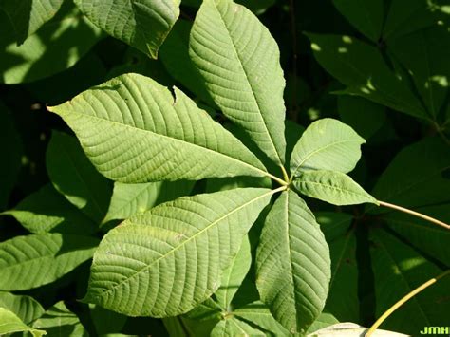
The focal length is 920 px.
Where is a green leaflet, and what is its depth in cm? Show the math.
Pixel: (153, 135)
Endpoints: (50, 108), (263, 167)
Size in the image = sqrt((263 - 50)^2 + (167 - 108)^2) = 221 px
True size: about 13.3 cm
Depth = focal length * true size / size in the image = 920 * 13.3 / 221 = 55.4 cm
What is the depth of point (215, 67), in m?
0.59
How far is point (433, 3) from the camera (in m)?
0.76
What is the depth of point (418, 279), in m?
0.66
